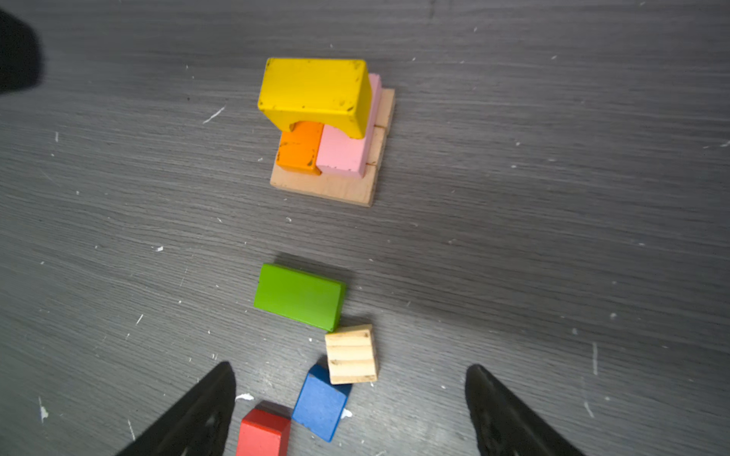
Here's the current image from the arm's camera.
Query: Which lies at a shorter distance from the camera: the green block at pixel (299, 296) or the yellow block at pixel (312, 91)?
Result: The yellow block.
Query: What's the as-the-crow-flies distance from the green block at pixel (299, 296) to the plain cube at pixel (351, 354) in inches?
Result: 1.9 inches.
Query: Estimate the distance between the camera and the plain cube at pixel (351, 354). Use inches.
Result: 6.3 inches.
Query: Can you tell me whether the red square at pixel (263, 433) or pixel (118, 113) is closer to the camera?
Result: The red square at pixel (263, 433).
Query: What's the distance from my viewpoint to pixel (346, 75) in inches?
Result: 5.2 inches.
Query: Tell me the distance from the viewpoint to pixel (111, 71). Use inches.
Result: 9.5 inches.
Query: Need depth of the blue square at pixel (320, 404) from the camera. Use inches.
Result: 6.3 inches.
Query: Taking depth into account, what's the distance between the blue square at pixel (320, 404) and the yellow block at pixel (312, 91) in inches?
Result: 6.8 inches.
